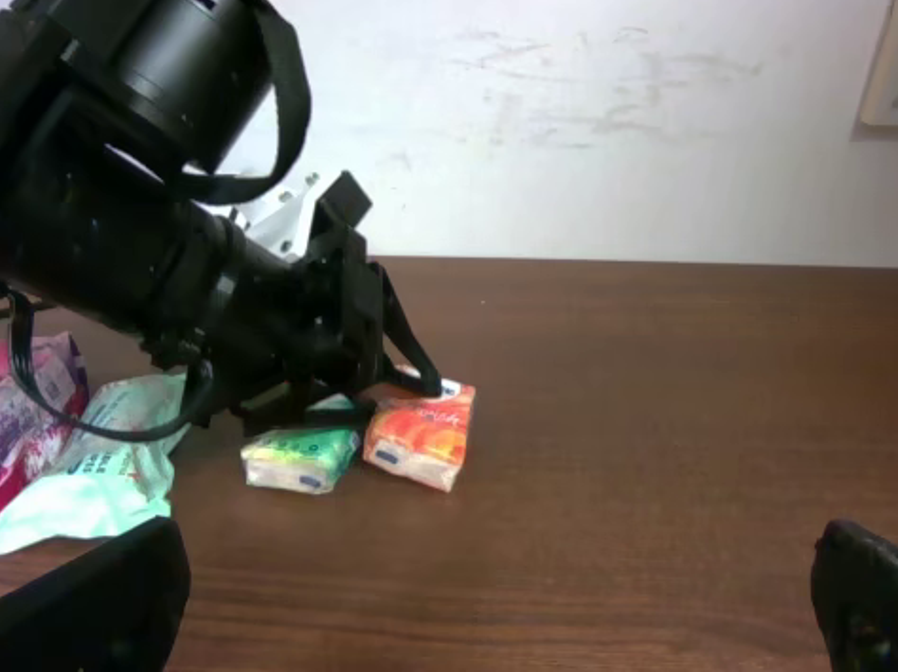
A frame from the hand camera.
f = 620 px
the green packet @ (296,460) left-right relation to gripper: Left.
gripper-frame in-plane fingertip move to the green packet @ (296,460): Left by 10 centimetres and down by 13 centimetres.
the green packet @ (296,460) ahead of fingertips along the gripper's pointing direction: 19 centimetres.
